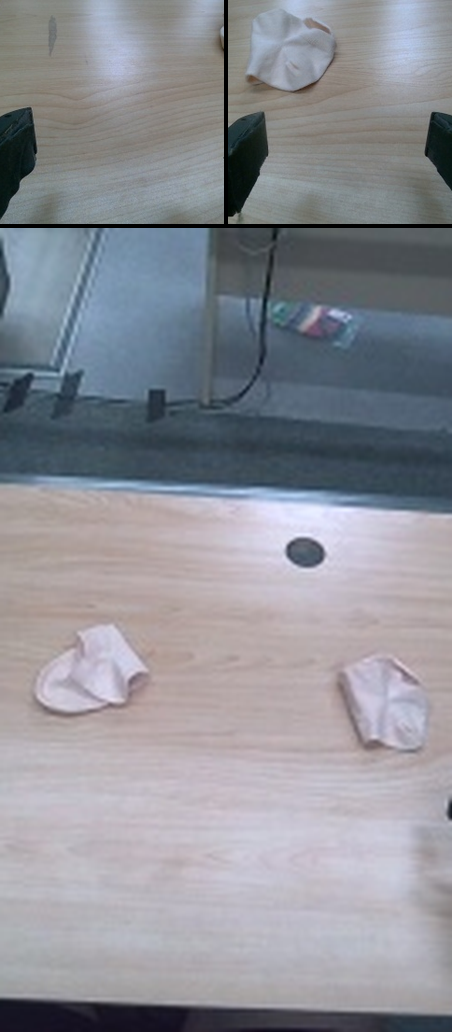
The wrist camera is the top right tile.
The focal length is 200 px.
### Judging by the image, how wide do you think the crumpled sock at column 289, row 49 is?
8.2 centimeters.

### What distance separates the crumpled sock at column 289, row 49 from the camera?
19.6 centimeters.

